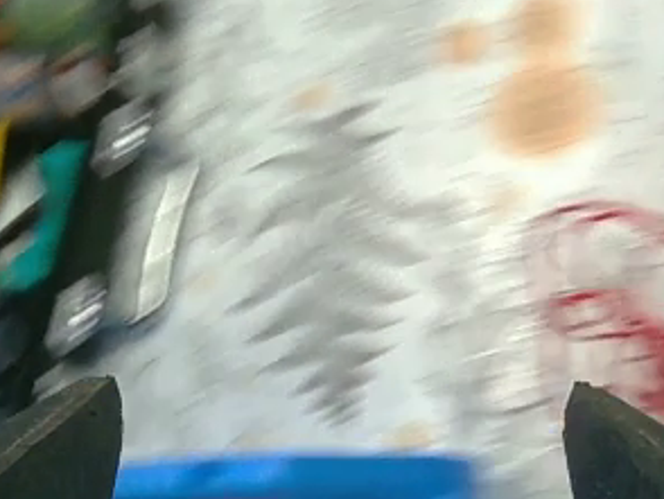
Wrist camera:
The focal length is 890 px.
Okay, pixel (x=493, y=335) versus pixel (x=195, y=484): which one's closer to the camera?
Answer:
It looks like pixel (x=195, y=484) is nearer.
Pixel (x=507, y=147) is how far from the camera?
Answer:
390 mm.
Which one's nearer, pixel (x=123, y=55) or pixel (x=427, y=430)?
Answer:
Pixel (x=427, y=430) is the nearer one.
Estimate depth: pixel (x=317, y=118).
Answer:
It's roughly 444 mm from the lens.
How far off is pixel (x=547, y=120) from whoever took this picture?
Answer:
That's 385 mm.
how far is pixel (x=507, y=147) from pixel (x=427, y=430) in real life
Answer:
About 128 mm, straight-line.
